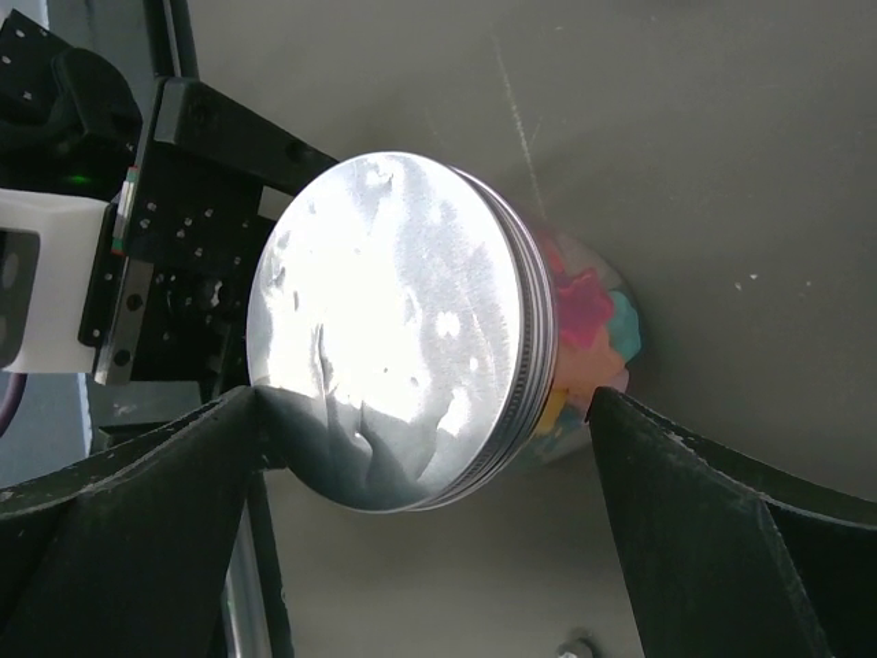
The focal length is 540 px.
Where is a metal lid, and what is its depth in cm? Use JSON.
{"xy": [400, 373], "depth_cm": 12.1}
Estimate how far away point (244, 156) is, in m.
0.18
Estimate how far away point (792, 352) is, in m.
0.17
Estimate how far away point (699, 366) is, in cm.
17.9
